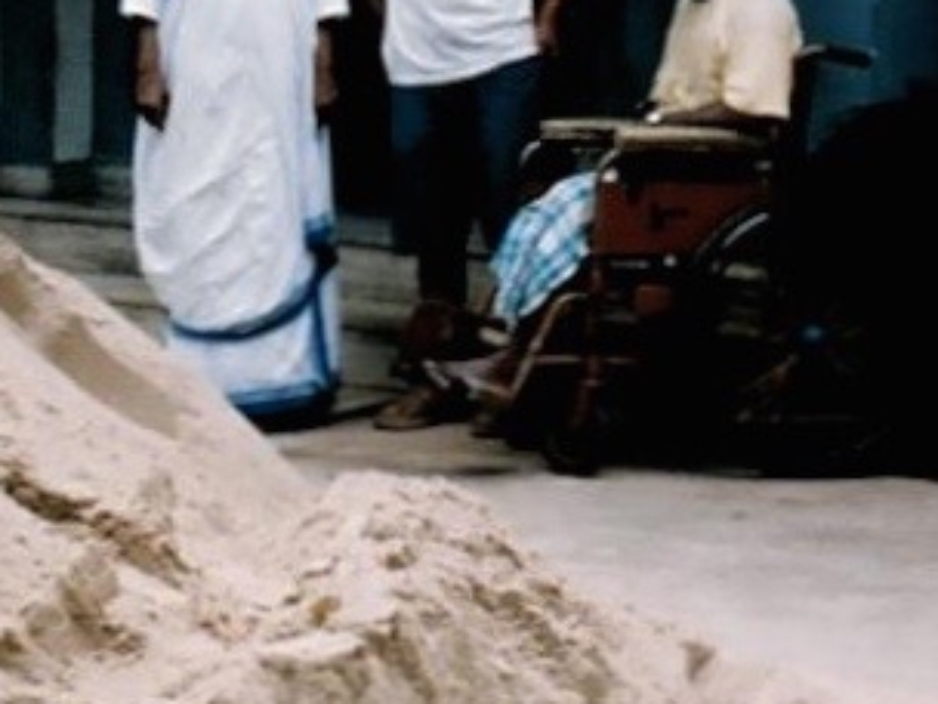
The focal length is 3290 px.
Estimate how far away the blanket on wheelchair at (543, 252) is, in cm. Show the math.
Edges: (589, 170), (507, 333)
Physical size ≈ 40.8 cm
Size in pixels = √((589 − 507)² + (333 − 170)²) = 182 px
Depth = focal length × physical size ÷ size in pixels = 3290 × 40.8 ÷ 182 = 737.5 cm
